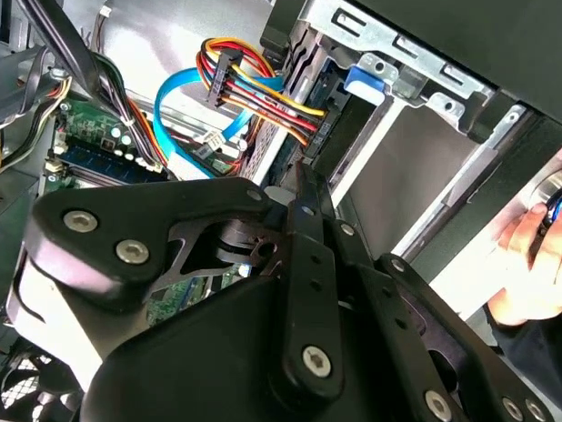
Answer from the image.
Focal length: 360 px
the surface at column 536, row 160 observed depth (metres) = 0.151
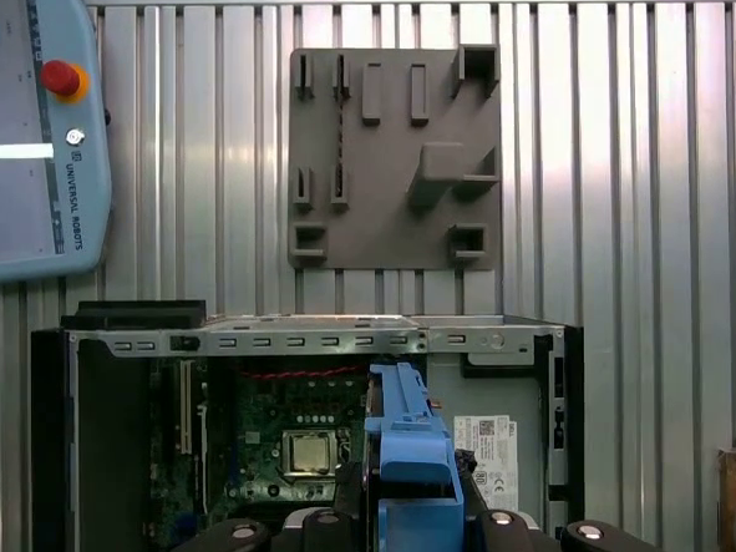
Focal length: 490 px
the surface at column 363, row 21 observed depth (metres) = 0.498
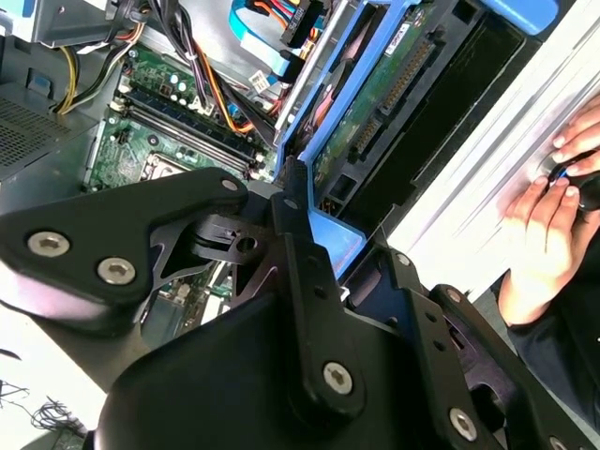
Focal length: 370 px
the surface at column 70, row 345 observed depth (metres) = 0.061
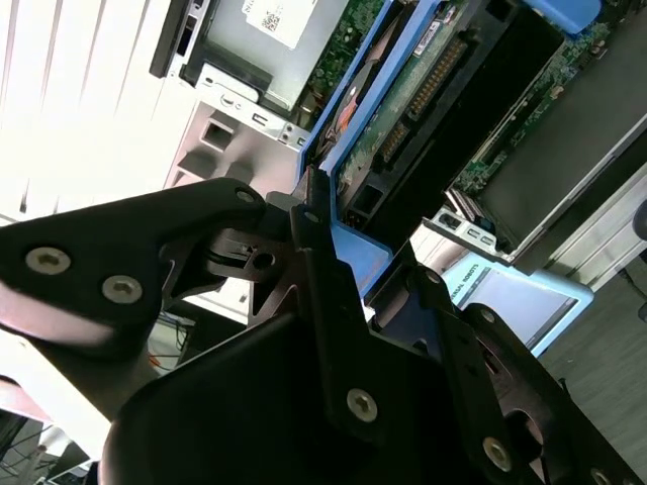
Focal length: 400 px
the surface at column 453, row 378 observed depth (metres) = 0.084
